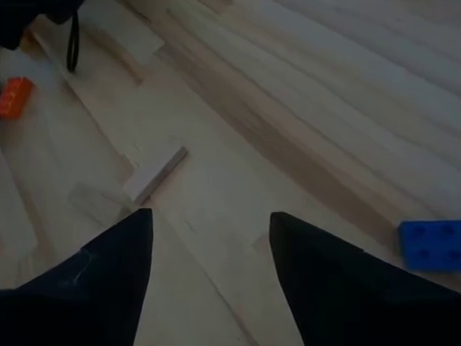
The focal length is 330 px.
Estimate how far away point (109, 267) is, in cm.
6.6
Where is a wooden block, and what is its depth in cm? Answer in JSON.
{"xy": [148, 177], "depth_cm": 34.4}
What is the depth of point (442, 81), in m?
0.276
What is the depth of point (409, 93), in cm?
28.3
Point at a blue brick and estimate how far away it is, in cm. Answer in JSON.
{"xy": [446, 245], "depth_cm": 21.7}
